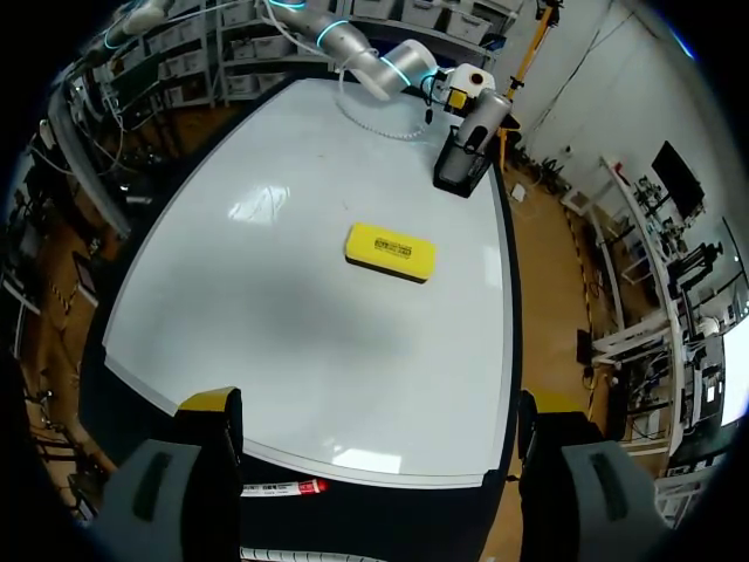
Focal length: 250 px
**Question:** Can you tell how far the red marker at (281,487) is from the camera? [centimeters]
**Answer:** 18.0 centimeters, roughly.

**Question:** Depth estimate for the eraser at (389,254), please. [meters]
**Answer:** It's roughly 0.295 meters from the lens.

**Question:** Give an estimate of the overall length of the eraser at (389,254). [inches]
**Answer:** 4.4 inches or so.

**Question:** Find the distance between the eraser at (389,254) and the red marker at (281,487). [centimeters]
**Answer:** Straight line: 29.9 centimeters.

